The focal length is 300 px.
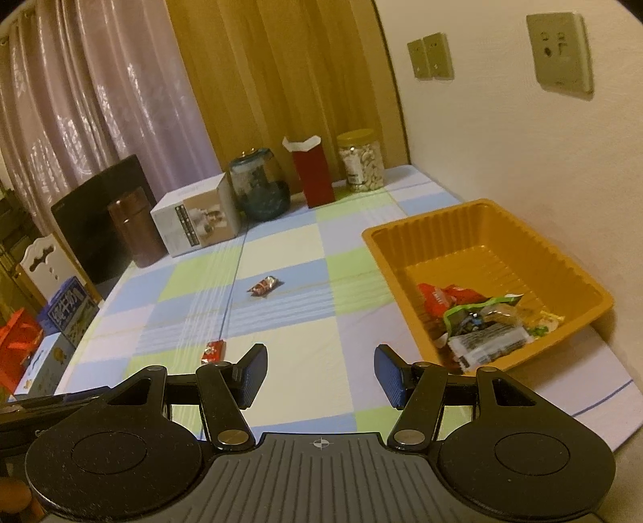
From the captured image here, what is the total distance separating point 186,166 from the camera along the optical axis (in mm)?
1490

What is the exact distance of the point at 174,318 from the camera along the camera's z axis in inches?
19.01

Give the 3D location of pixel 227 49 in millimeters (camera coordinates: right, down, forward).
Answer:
(-226, -560, 557)

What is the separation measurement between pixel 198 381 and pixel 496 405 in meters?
0.084

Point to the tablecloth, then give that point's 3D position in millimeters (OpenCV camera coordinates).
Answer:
(306, 362), at (-16, 97, 338)

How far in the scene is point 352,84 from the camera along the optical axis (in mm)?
641

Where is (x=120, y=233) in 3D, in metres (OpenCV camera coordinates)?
(-0.513, -0.117, 0.648)

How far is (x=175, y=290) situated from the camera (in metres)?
0.564

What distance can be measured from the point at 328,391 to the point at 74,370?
0.507 metres

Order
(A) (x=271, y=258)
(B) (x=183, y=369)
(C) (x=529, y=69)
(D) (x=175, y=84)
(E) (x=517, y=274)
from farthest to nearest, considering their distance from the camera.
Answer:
(D) (x=175, y=84) > (A) (x=271, y=258) > (B) (x=183, y=369) > (E) (x=517, y=274) > (C) (x=529, y=69)

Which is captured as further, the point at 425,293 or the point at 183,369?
the point at 183,369

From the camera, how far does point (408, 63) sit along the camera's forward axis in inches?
20.75

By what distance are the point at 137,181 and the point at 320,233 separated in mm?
847

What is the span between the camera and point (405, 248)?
1.355 ft

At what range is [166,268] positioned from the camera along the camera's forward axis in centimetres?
65.7

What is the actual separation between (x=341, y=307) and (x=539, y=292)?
0.261m

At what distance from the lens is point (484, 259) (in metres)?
0.388

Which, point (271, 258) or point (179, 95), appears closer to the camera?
point (271, 258)
